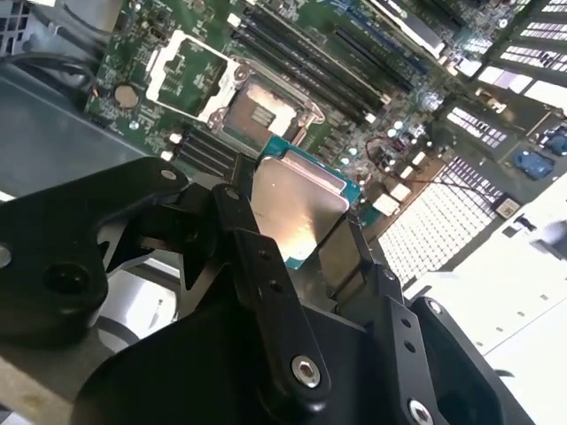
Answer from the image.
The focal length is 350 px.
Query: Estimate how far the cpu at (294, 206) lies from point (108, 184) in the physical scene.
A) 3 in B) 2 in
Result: A)
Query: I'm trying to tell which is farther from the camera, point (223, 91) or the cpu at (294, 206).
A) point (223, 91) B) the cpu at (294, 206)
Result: A)
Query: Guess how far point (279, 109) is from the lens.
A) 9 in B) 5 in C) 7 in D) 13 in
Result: D)
